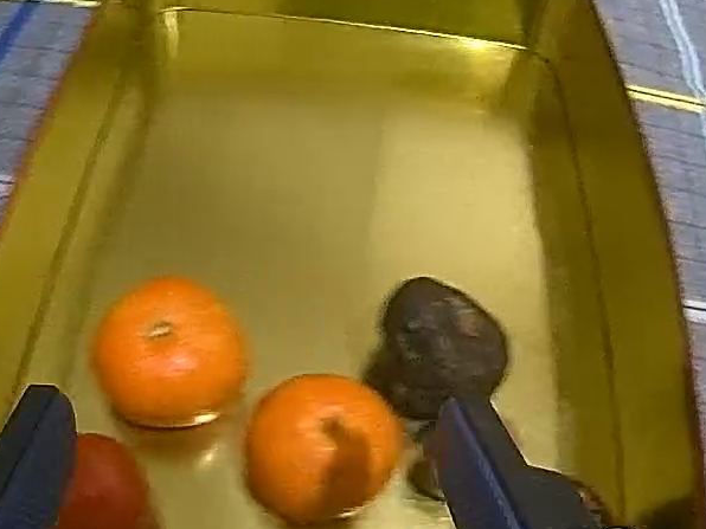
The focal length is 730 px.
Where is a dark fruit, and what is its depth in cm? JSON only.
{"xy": [441, 348], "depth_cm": 17.6}
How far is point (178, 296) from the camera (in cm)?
18.4
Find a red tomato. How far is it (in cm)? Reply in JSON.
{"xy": [98, 498], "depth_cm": 15.6}
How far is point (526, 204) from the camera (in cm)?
24.5
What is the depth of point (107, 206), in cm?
24.0
